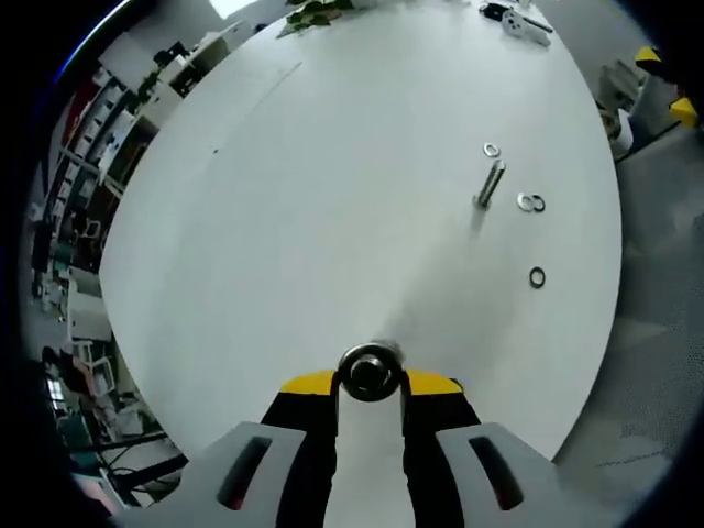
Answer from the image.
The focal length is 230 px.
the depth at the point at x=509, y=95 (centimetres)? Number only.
21.0

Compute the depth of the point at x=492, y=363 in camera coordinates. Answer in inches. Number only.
6.4

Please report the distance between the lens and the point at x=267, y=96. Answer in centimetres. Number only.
30.3

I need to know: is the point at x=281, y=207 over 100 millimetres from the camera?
Yes.

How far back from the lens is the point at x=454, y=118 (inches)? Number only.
8.5

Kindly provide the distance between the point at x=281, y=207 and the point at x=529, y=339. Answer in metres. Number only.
0.276

